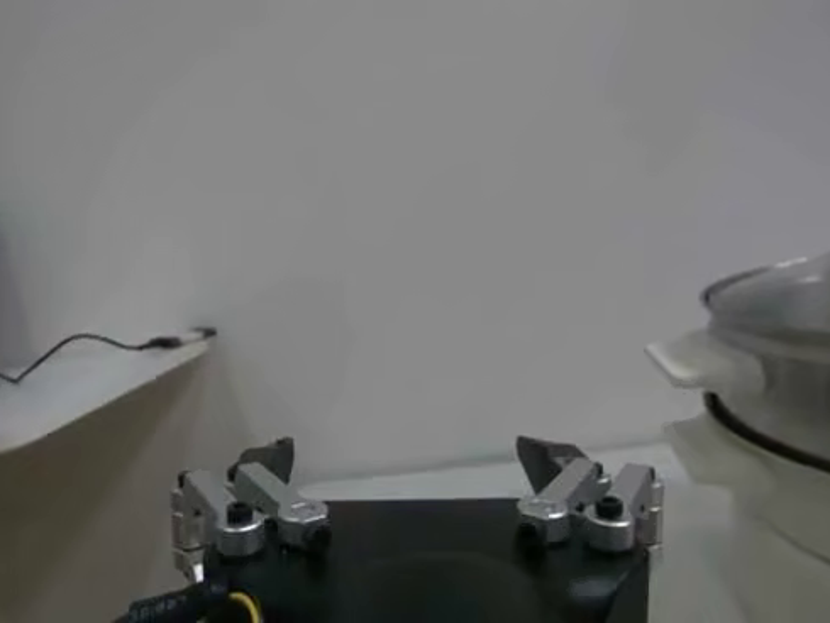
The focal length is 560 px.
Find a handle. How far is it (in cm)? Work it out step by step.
Pixel: (698, 363)
Edges: (646, 350), (762, 372)
Span in the image = √((762 − 646)² + (372 − 350)²) = 118 px
True span ≈ 7.0 cm
Depth = focal length × true span ÷ span in the image = 560 × 7.0 ÷ 118 = 33.2 cm
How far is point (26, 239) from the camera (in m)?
0.75
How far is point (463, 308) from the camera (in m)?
0.68
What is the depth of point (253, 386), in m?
0.73
